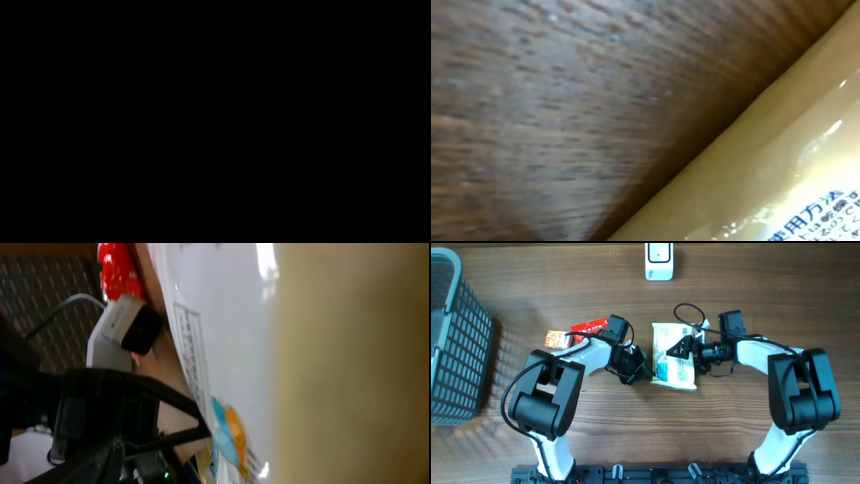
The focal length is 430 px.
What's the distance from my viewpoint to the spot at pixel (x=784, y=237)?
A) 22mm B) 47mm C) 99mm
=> C
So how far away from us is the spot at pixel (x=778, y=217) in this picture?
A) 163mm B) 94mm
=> B
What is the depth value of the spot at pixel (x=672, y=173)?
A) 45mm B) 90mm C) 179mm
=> B
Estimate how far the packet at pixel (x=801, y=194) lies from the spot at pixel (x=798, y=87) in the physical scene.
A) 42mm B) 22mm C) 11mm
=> B
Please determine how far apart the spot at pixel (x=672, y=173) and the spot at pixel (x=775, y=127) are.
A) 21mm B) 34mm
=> A
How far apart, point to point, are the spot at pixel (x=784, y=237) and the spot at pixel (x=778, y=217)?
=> 8mm
